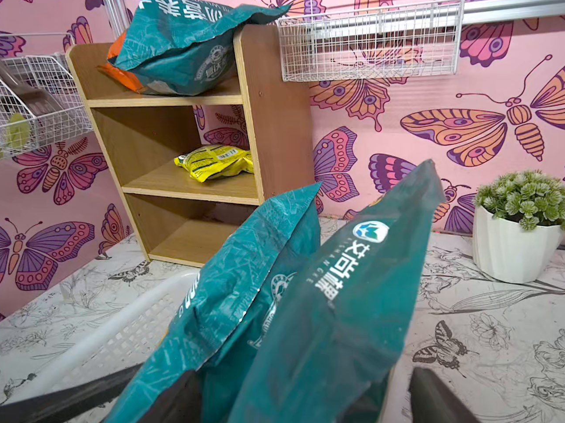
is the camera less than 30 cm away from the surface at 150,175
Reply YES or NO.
NO
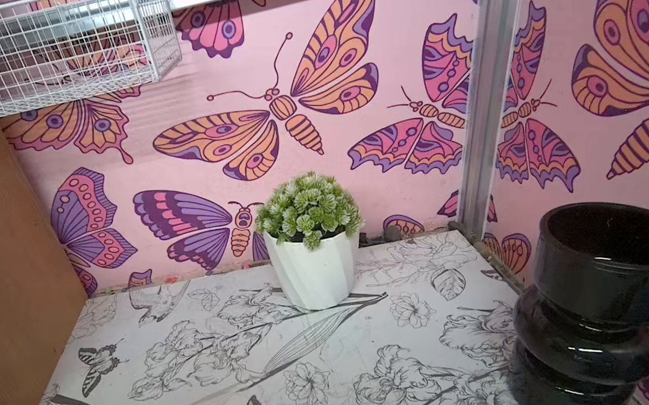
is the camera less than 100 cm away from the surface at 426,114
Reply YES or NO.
YES
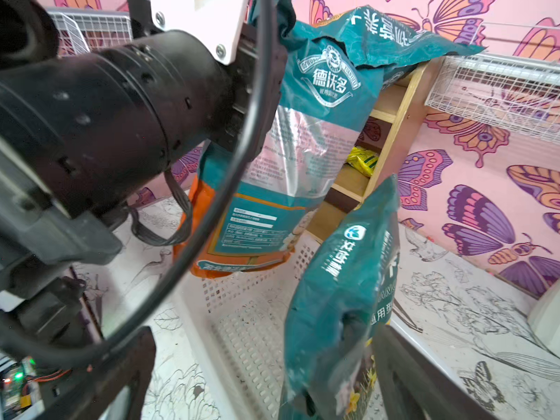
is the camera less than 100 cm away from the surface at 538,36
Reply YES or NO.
YES
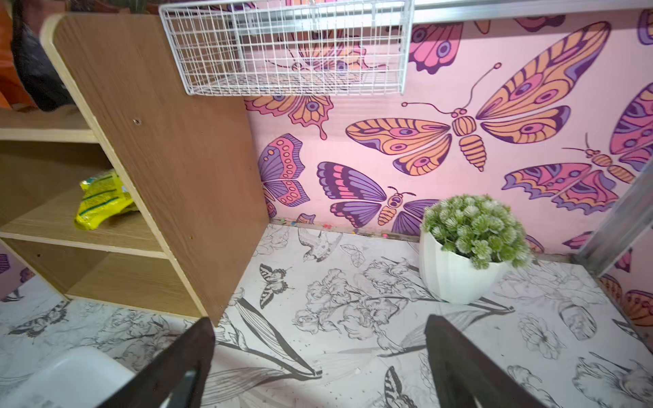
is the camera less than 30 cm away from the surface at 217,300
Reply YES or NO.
NO
